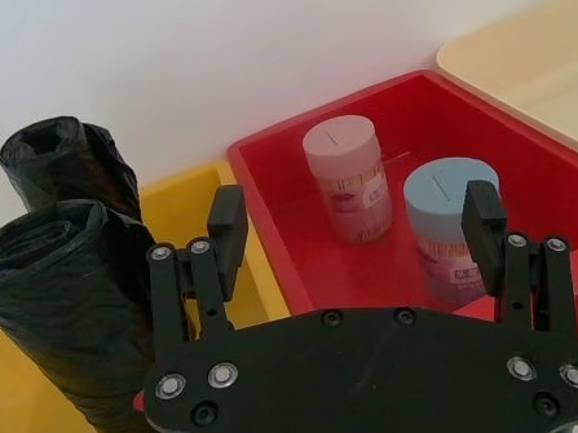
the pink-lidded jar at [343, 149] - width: 4.8 centimetres
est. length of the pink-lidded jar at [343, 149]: 9.5 centimetres
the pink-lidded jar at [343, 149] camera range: 34.2 centimetres
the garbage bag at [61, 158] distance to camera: 23.8 centimetres
